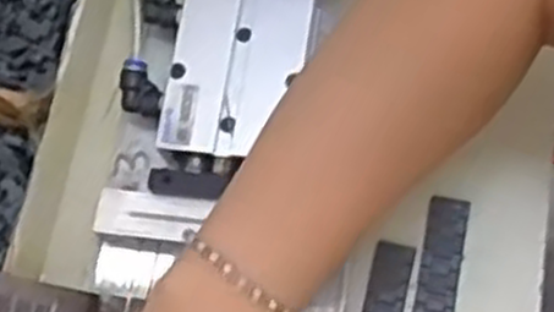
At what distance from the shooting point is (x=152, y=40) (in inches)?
18.76

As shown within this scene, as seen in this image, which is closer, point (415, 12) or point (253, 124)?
point (415, 12)

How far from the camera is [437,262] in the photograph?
0.429 m

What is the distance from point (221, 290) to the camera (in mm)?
348

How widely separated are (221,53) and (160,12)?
40 mm

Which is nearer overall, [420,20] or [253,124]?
[420,20]

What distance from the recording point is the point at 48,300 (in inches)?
16.33

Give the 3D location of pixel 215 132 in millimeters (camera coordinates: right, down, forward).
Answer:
(-27, -10, 433)

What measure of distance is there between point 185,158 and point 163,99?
30 mm

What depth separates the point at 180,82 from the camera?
0.441 m

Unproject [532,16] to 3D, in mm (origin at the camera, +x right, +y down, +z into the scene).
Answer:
(92, -50, 345)

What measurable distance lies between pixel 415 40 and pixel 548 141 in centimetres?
14.3

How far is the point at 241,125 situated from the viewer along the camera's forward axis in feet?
1.419

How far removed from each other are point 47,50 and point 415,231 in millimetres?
191

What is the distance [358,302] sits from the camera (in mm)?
430

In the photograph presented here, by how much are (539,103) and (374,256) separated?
0.376 ft

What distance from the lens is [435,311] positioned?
42.2 centimetres

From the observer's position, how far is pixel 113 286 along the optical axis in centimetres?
46.3

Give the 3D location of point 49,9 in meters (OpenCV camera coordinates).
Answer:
(-0.109, -0.070, 0.469)

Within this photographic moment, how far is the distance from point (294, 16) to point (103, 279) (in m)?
0.154

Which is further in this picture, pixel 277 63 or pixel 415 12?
pixel 277 63
